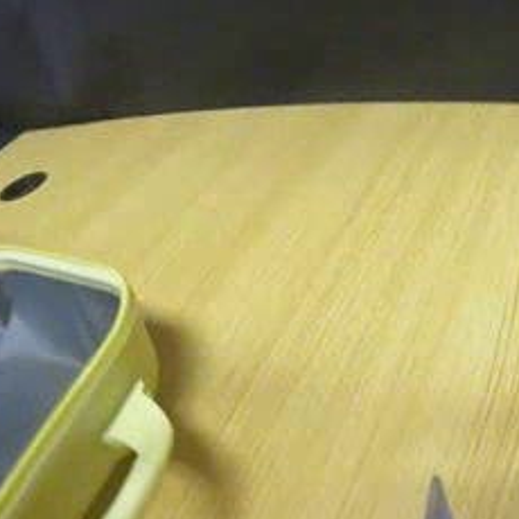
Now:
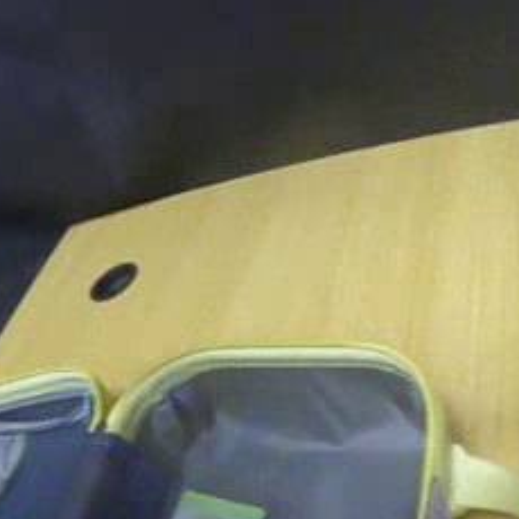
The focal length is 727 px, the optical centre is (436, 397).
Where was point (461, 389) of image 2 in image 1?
[214, 339]
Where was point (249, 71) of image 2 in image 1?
[180, 13]
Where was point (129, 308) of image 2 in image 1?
[20, 211]
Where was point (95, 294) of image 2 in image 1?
[3, 194]
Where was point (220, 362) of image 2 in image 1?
[15, 264]
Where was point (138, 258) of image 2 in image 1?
[51, 169]
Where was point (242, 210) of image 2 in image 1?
[152, 145]
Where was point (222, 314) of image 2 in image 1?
[80, 232]
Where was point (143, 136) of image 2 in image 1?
[87, 60]
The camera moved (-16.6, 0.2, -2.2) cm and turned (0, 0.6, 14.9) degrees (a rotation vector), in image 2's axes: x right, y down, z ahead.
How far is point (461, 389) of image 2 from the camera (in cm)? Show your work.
In image 1: (214, 339)
Lens distortion: too large to triangulate
Estimated depth ≈ 45.3 cm
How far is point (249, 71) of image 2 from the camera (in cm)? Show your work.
In image 1: (180, 13)
Lens distortion: too large to triangulate
Estimated depth ≈ 55.5 cm
